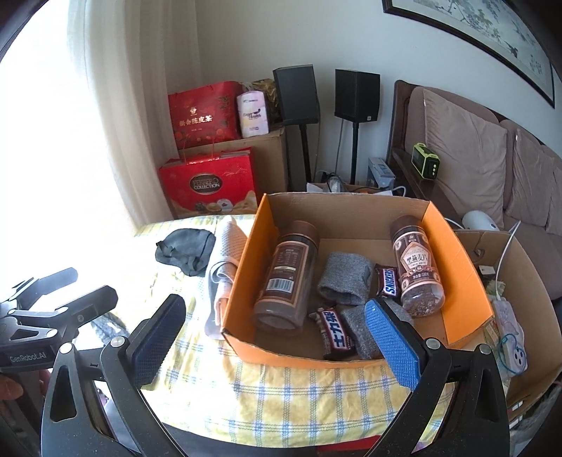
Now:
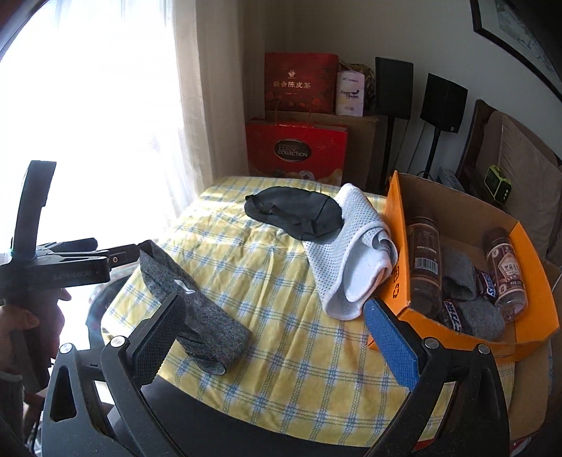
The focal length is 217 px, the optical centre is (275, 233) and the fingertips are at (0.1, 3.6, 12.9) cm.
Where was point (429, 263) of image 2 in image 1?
[282, 282]
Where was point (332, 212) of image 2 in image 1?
[210, 247]
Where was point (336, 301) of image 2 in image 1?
[210, 325]
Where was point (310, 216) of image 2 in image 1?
[197, 253]
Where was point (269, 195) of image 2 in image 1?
[172, 239]
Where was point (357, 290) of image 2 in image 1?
[216, 316]
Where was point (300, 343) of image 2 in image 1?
[190, 361]
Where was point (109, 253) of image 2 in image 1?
[70, 312]
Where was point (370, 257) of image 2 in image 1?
[219, 288]
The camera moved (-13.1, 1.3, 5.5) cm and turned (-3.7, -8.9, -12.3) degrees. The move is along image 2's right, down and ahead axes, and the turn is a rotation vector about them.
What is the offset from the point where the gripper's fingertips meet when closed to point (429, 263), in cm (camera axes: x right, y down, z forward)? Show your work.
Same point in image 1: (282, 282)
Lens distortion: too large to triangulate
Estimated depth ~ 18.8 cm
Right of the camera ~ 16.6 cm
Down from the camera ~ 3.2 cm
Offset = (right, down, depth) - fingertips = (16.6, 3.2, 18.8) - (0.1, 3.6, 12.9) = (16.5, -0.4, 5.9) cm
Between the fingers? no
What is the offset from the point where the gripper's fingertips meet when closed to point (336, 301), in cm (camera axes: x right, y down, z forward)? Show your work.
Same point in image 1: (210, 325)
Lens distortion: too large to triangulate
Estimated depth ~ 21.8 cm
Right of the camera ~ 6.6 cm
Down from the camera ~ 7.3 cm
Offset = (right, down, depth) - fingertips = (6.6, 7.3, 21.8) - (0.1, 3.6, 12.9) = (6.5, 3.7, 8.9) cm
Between the fingers? no
